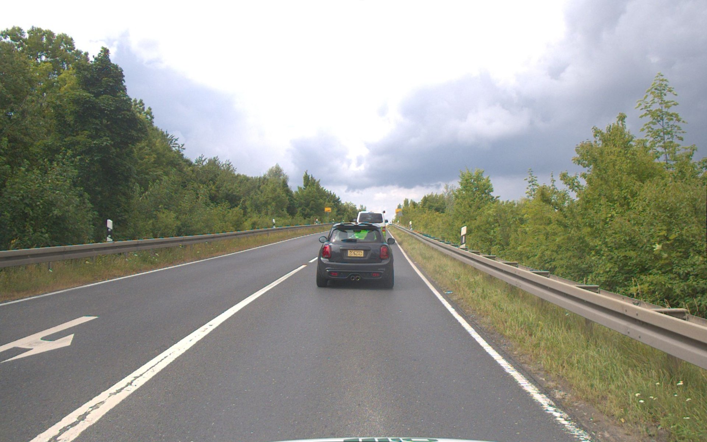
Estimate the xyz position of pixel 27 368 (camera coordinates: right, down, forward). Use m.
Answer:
(-3.30, 1.43, 5.91)

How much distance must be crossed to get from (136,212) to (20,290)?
11173 mm

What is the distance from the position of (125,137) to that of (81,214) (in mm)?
3917

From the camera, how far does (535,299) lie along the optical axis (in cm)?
979

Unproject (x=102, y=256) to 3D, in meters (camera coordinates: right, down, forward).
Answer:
(-6.31, 0.92, 14.62)

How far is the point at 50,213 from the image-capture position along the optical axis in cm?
1625

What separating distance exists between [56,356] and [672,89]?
11.8 meters

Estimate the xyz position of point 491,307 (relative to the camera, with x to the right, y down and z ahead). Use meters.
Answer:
(2.17, 1.40, 9.76)

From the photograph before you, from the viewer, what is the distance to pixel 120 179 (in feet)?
67.3

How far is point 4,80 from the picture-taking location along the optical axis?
24252 millimetres

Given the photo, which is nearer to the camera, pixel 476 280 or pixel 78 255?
pixel 476 280

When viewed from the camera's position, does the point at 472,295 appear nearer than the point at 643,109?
Yes

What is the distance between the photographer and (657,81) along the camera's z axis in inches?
478

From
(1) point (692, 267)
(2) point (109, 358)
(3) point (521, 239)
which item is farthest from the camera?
(3) point (521, 239)

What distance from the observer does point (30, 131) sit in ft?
71.5

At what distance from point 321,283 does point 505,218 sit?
32.1ft

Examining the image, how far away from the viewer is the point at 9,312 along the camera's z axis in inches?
364

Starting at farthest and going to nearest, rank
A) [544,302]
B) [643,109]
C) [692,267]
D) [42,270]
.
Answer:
[42,270]
[643,109]
[544,302]
[692,267]

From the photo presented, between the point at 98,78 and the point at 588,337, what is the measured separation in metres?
19.0

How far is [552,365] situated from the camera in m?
6.25

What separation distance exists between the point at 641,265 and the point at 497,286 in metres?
3.04

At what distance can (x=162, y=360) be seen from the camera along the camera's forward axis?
6306mm

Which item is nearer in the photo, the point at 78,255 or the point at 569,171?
the point at 569,171
